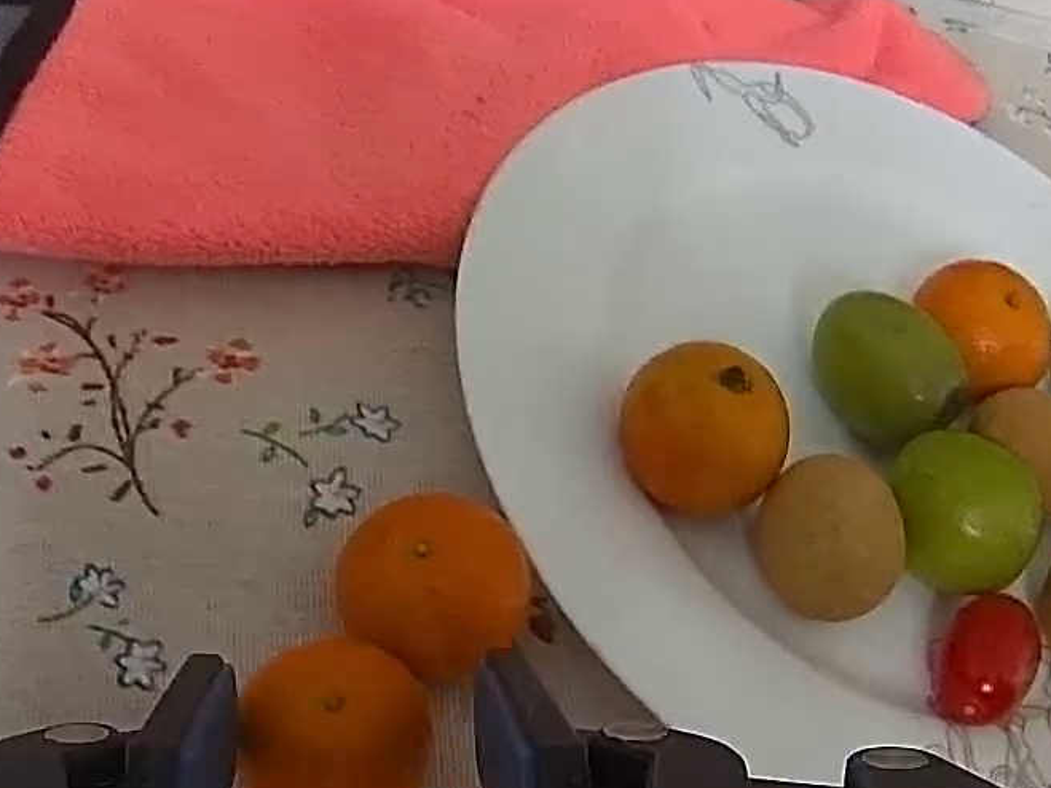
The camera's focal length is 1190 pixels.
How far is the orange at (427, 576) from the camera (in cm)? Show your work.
Real size ≈ 3.1 cm
Endpoints: (354, 530), (517, 632)
Apparent size = √((517 - 354)² + (632 - 530)²) = 192 px
Distance = focal length × real size / apparent size = 1190 × 3.1 / 192 = 19.2 cm
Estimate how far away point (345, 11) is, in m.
0.261
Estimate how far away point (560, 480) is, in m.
0.208
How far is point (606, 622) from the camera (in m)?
0.191
